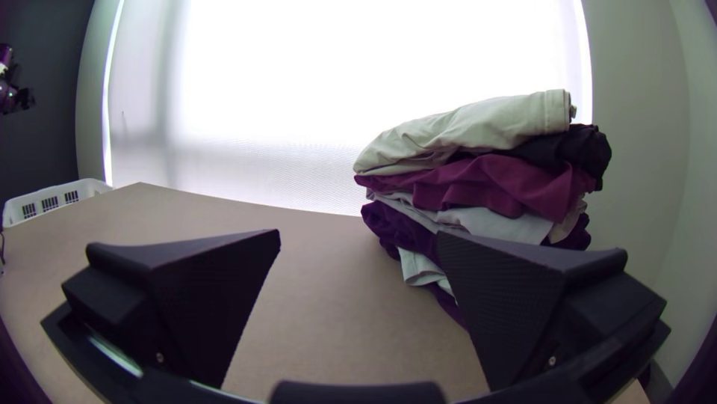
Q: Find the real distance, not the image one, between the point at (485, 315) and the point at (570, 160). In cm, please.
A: About 19.1 centimeters.
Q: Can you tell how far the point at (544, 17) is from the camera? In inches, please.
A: About 19.6 inches.
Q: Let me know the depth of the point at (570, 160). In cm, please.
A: About 17.2 centimeters.
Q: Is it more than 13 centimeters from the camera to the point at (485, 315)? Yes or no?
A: No.
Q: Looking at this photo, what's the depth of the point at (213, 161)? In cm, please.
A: About 69.8 centimeters.
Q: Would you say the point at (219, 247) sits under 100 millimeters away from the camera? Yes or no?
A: Yes.
